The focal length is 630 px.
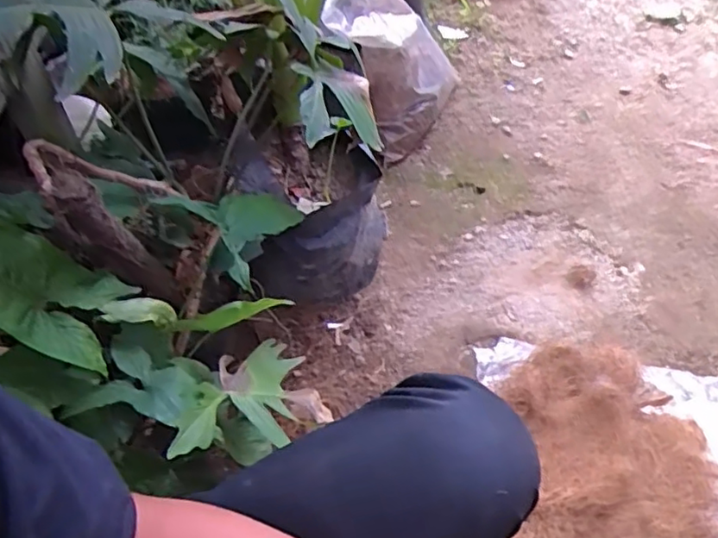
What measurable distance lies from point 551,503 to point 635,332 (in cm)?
36.5

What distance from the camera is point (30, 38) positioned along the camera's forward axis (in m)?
0.760

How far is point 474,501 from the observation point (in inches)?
15.14

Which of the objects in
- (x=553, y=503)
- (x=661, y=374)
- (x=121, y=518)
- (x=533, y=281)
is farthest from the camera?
(x=533, y=281)

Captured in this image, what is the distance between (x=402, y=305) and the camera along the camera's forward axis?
3.437ft

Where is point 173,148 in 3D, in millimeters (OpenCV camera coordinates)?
(-370, -240, 1246)

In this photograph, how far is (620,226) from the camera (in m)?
1.146

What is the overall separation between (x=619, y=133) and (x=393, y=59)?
0.519 meters

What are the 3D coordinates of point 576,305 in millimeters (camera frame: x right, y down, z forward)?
(368, 62, 1057)

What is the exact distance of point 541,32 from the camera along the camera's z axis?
1.488 meters

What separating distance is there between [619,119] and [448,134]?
1.225 feet

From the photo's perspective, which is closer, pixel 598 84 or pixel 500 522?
pixel 500 522

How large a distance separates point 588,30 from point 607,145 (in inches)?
15.16

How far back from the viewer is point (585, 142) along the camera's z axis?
1.280 meters

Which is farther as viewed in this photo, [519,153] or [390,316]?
[519,153]

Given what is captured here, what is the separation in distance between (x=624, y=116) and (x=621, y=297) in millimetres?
473

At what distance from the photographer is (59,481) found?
0.347 meters

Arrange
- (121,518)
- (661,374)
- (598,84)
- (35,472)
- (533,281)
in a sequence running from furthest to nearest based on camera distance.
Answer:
(598,84) > (533,281) > (661,374) > (121,518) > (35,472)

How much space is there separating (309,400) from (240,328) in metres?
0.244

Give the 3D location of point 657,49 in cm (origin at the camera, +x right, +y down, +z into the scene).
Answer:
(68.9, -50.7, 144.6)

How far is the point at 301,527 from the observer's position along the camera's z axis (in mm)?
404

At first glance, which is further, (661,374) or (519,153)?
(519,153)

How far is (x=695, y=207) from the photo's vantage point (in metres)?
1.166
